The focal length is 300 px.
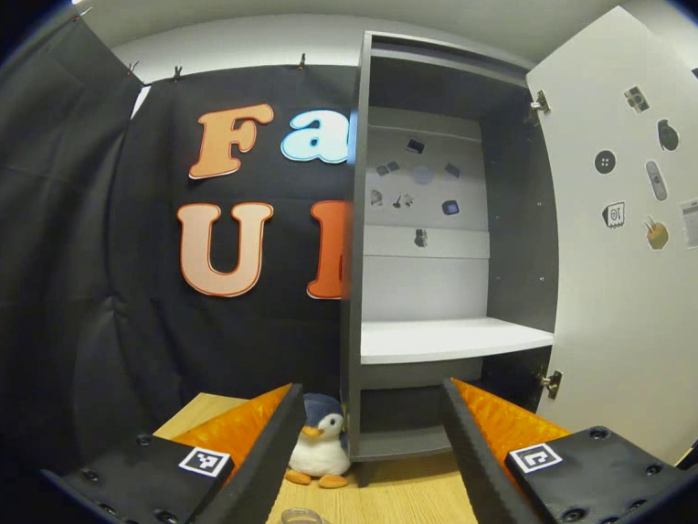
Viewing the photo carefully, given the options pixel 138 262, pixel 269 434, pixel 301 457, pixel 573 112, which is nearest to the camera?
pixel 269 434

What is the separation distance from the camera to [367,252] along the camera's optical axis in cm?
67.3

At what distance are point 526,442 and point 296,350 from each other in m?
0.79

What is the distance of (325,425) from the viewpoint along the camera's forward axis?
411mm

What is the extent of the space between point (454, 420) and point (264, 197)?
2.750 feet

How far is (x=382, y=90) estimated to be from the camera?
1.868ft

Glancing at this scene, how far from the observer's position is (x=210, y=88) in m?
0.84

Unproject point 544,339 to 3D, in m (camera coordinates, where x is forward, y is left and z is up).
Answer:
(0.385, -0.318, -0.148)

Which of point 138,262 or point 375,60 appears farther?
point 138,262

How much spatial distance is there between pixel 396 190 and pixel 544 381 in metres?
0.58

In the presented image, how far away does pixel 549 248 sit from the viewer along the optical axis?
0.44 metres

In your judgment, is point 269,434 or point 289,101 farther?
point 289,101

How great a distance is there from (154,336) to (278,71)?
1.17 metres

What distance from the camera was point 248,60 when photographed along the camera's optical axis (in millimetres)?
873

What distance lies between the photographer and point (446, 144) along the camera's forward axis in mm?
702

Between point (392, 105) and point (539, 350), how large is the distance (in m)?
0.73

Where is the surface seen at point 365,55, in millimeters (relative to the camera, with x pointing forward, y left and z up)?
(381, -22, 400)

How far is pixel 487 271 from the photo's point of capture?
68.4 centimetres

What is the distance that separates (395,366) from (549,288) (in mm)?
394

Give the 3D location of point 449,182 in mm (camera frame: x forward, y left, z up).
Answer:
(696, -256, 233)

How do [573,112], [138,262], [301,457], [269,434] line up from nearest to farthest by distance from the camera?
[269,434] → [573,112] → [301,457] → [138,262]

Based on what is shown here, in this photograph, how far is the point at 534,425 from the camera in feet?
0.27

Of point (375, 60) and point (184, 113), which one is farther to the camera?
point (184, 113)
